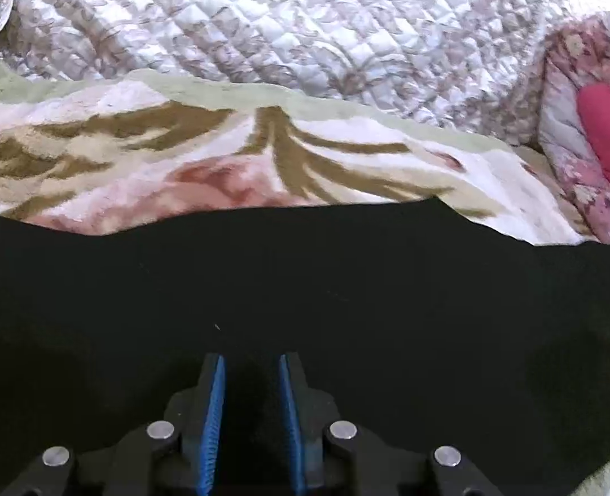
What is the Euclidean distance between the floral blanket @ (x=153, y=155) and the surface at (x=282, y=228)? Give it in inches. Digits only.
=> 5.3
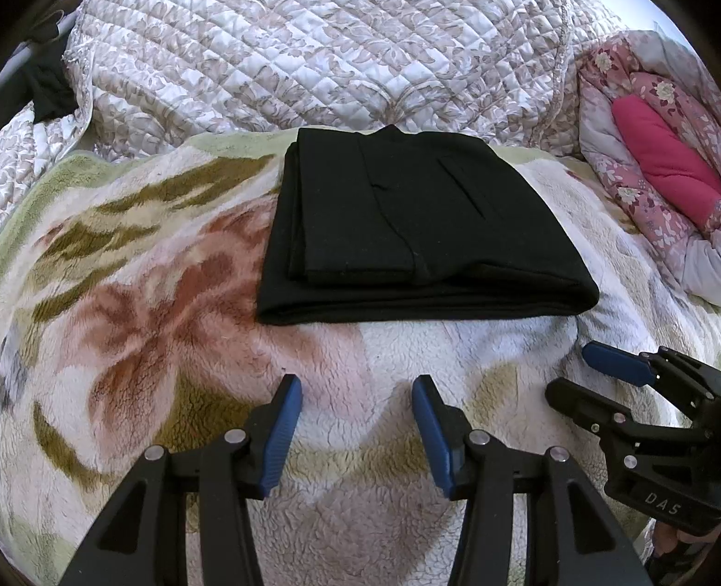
What is the Euclidean distance between the surface at (x=549, y=112) and the fleece floral blanket @ (x=151, y=313)? Give it in inches. Digits only.
=> 23.7
